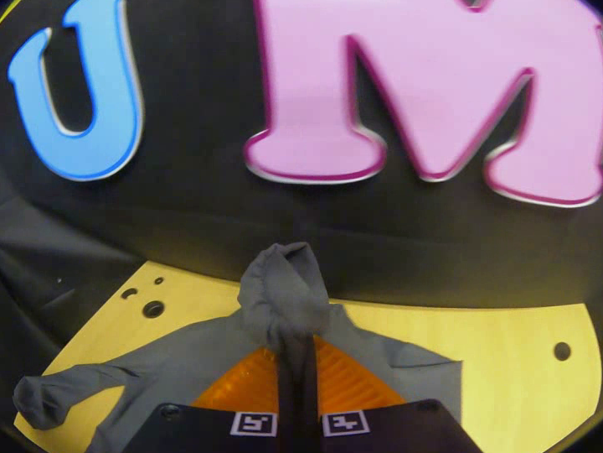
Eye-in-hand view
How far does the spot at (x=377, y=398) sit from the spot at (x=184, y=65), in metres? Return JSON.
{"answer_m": 0.281}

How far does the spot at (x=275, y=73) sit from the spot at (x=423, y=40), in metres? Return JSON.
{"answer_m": 0.114}

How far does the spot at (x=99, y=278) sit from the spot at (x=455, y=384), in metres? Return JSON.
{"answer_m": 0.865}

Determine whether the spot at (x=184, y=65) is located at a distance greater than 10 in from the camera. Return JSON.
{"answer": false}

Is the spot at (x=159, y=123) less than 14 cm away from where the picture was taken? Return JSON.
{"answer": false}

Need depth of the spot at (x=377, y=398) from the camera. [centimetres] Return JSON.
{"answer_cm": 8.5}

